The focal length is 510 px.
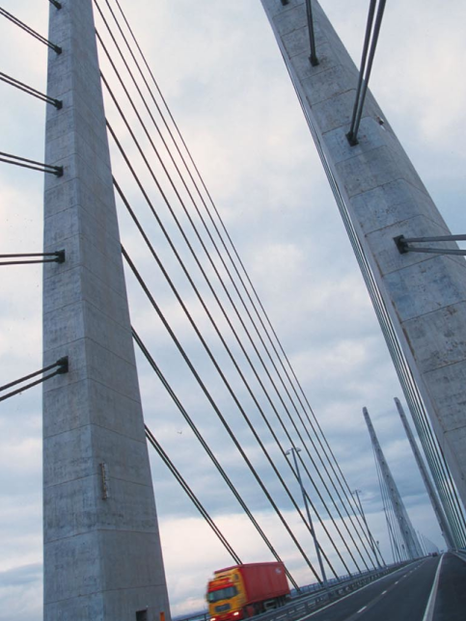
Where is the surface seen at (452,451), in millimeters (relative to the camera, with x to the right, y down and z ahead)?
(3258, 2080, 7692)

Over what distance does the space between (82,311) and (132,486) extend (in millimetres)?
6084

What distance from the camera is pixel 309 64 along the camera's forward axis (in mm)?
10278

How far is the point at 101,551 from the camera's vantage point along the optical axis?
48.9ft

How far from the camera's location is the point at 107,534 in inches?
604

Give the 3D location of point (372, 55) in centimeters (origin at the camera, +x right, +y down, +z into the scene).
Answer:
(195, -356, 687)

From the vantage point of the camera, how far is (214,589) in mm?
25325

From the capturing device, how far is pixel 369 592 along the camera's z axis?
102ft

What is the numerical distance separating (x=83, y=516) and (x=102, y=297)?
7463 mm

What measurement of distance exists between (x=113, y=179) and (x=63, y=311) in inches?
319

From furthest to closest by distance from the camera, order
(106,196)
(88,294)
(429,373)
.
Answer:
(106,196)
(88,294)
(429,373)

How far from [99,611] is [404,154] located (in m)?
14.3

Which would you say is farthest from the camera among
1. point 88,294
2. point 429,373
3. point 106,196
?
point 106,196

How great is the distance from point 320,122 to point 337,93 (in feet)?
2.23

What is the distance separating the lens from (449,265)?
8416mm

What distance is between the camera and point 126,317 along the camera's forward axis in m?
20.4

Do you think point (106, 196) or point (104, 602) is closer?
point (104, 602)

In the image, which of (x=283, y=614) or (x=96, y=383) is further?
(x=283, y=614)

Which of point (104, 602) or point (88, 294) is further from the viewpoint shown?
point (88, 294)

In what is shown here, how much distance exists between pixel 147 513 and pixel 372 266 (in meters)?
12.7

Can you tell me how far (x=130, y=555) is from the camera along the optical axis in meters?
16.3

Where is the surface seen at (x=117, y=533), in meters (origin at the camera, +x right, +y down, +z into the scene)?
(-3.51, 6.74, 15.82)

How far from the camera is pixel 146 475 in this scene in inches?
726
